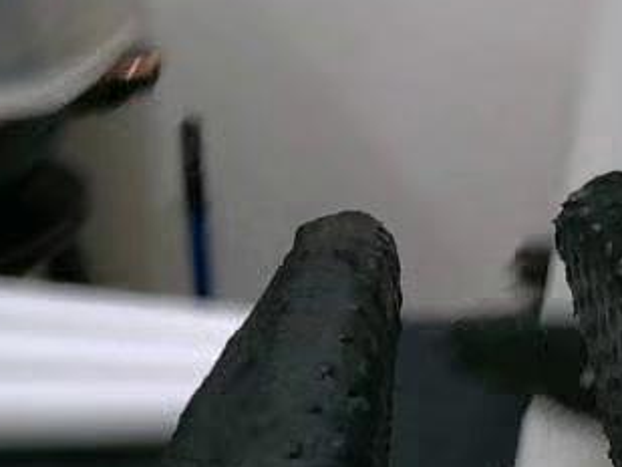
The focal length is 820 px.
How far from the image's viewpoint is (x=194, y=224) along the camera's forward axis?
31.74 inches

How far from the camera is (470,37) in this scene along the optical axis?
2.714ft

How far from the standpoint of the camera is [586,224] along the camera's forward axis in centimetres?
8.5

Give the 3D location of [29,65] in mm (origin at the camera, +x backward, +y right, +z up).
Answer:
(-570, -187, 114)

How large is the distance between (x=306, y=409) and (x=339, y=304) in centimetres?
1.2

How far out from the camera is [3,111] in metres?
0.554

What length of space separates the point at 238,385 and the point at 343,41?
0.801m

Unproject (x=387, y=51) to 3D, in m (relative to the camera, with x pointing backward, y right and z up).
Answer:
(-0.839, 0.081, 0.191)

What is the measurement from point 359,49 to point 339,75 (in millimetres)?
35

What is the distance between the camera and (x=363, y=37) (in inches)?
32.88

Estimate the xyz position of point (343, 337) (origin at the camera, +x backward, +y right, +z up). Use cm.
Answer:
(-6.9, 0.3, -0.9)

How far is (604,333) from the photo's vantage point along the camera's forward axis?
79 millimetres

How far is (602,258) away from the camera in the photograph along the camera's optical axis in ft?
0.263

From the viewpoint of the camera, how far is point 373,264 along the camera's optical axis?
8.1 cm

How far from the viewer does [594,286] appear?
0.268ft
